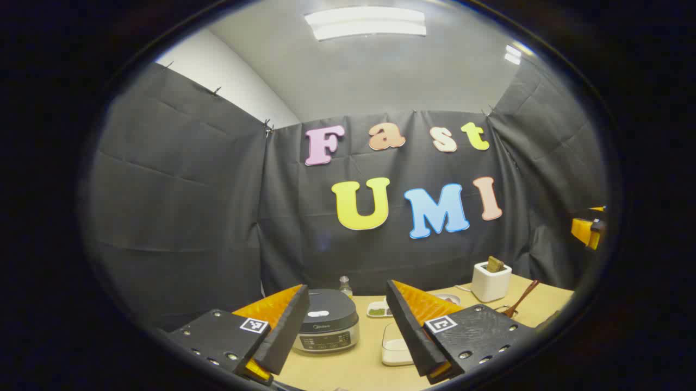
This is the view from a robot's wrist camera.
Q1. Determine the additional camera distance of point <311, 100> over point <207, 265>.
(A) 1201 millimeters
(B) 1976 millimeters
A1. B

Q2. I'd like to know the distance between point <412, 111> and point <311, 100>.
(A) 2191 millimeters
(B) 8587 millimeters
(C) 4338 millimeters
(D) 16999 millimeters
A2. A

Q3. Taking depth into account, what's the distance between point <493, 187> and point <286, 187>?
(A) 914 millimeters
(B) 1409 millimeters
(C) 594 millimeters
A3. B

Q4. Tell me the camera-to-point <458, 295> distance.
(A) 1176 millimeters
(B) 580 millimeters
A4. B

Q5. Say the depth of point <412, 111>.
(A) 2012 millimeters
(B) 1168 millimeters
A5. B

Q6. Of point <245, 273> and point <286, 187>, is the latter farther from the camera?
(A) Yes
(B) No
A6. A

